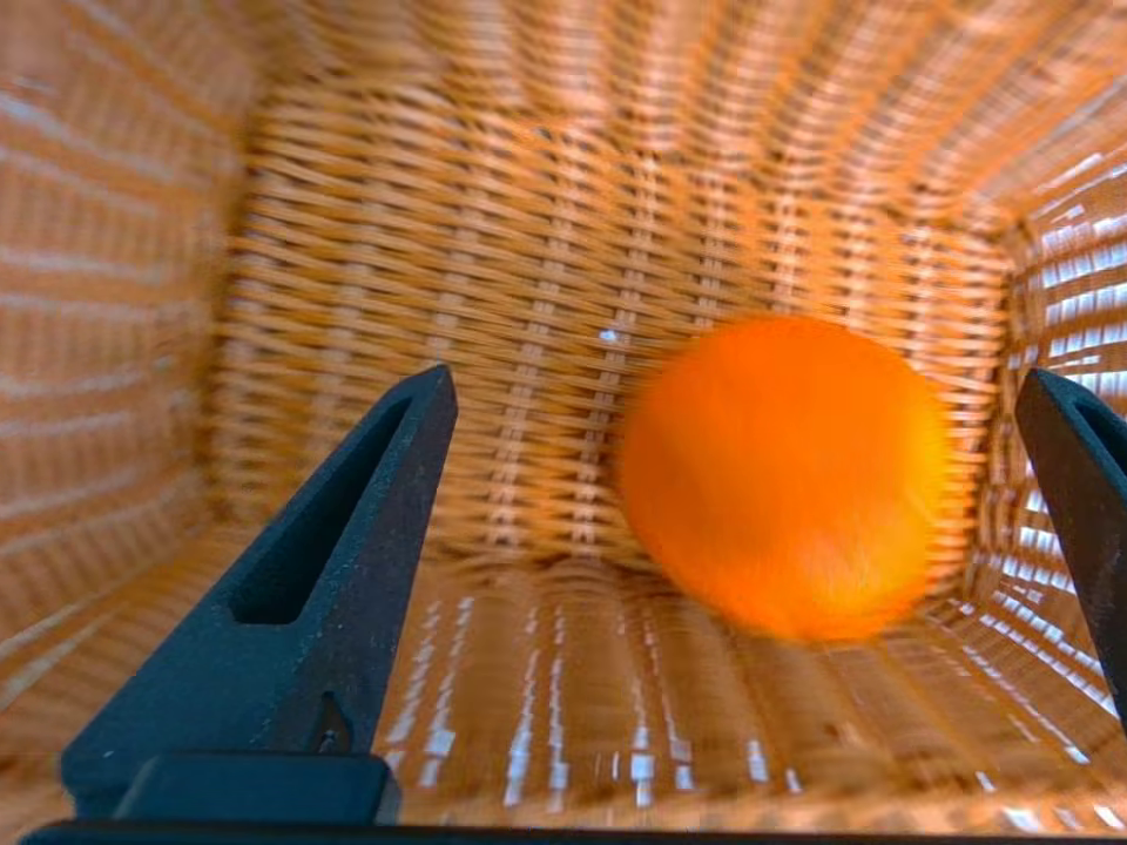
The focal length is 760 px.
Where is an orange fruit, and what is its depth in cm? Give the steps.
Location: (784, 438)
Edges: (619, 448), (937, 502)
Apparent size = √((937 − 619)² + (502 − 448)²) = 323 px
Actual size ≈ 6.6 cm
Distance = focal length × actual size ÷ apparent size = 760 × 6.6 ÷ 323 = 15.5 cm
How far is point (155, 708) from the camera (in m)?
0.064
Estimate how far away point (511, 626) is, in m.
0.183
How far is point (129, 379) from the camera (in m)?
0.168
